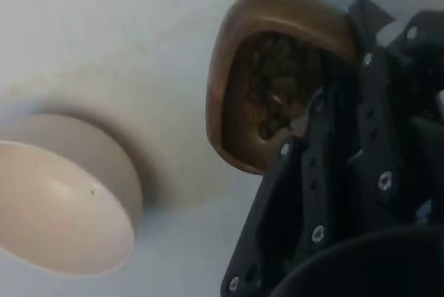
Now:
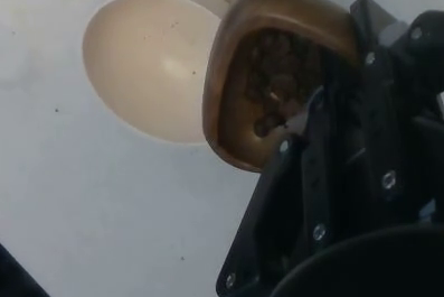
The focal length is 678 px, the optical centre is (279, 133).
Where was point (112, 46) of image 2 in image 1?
out of view
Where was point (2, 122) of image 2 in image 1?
out of view
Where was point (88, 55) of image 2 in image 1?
out of view
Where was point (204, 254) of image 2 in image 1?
out of view
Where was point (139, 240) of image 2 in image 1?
out of view
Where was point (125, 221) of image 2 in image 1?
out of view
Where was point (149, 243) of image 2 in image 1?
out of view
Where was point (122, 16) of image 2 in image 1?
out of view
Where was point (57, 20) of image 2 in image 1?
out of view
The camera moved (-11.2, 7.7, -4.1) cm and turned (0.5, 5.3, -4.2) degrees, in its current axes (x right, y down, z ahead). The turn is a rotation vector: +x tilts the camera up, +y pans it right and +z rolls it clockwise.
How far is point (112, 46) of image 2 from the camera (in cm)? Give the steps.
Same point in image 1: out of view, so can't triangulate
Depth by eye ≈ 46.4 cm
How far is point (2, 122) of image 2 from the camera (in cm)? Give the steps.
Same point in image 1: out of view, so can't triangulate
Depth by eye ≈ 58.1 cm
